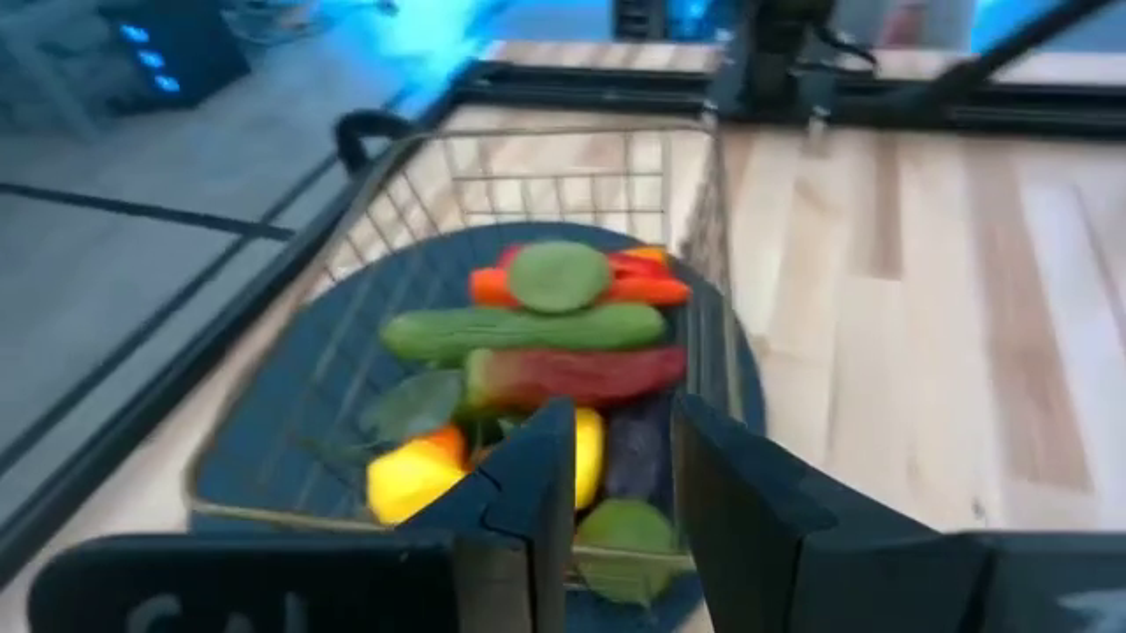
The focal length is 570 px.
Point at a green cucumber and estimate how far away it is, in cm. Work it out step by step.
Position in the image: (519, 329)
Edge pixels: (382, 339), (665, 322)
Size in pixels = √((665 - 382)² + (339 - 322)²) = 284 px
Real size ≈ 16.9 cm
Distance from the camera = focal length × real size / size in pixels = 570 × 16.9 / 284 = 33.9 cm
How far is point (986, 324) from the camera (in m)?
0.387
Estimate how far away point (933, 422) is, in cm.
34.3
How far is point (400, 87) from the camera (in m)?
2.853
